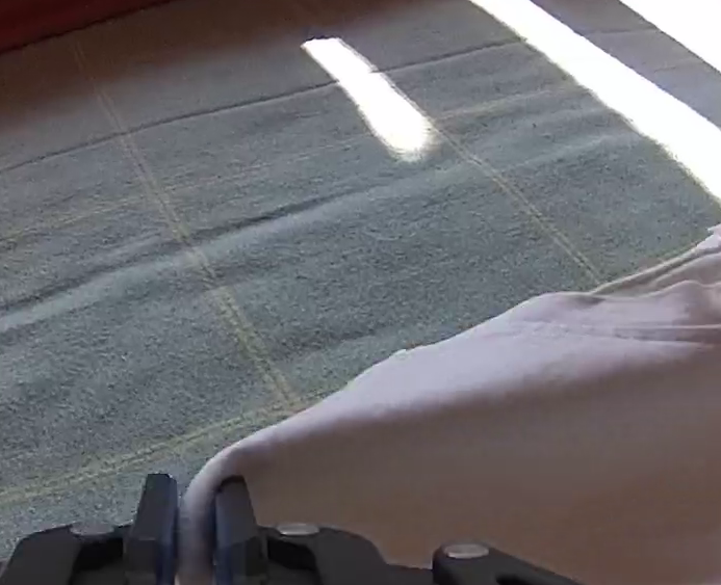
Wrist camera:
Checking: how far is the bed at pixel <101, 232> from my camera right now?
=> 36.2 cm.
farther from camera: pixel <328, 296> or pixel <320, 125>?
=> Pixel <320, 125>.
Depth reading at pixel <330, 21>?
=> 51.9 cm.
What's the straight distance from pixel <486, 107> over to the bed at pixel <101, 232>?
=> 23.4 cm.
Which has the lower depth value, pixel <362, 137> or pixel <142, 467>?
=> Pixel <142, 467>.
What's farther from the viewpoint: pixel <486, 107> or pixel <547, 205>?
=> Pixel <486, 107>.
